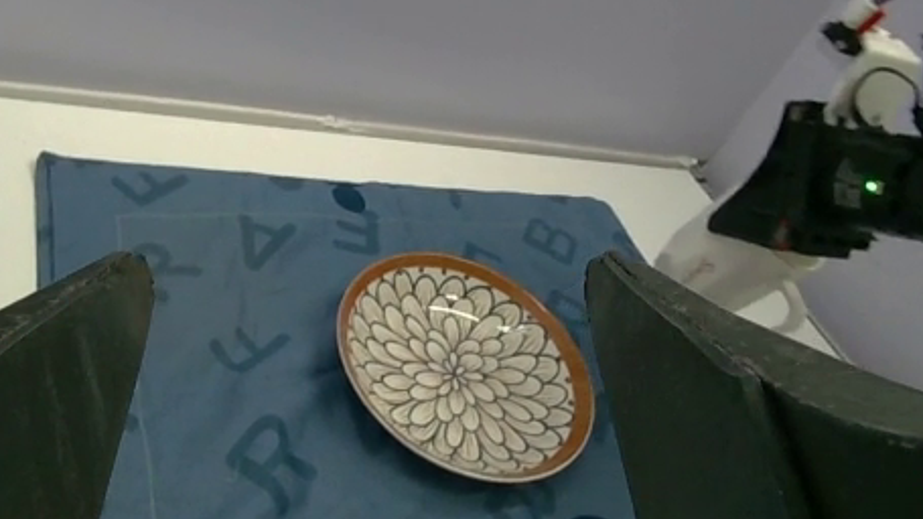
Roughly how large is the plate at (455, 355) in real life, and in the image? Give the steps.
True size ≈ 20.4 cm
Opposite edges: (357, 278), (572, 457)
Size in the image = √((572 − 357)² + (457 − 278)²) = 280 px
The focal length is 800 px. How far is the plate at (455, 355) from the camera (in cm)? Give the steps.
Depth = focal length × true size ÷ size in the image = 800 × 20.4 ÷ 280 = 58.3 cm
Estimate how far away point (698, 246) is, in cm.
61.1
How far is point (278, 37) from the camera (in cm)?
74.8
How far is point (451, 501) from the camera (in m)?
0.526
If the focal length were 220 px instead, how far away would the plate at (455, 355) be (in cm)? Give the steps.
Depth = focal length × true size ÷ size in the image = 220 × 20.4 ÷ 280 = 16.0 cm
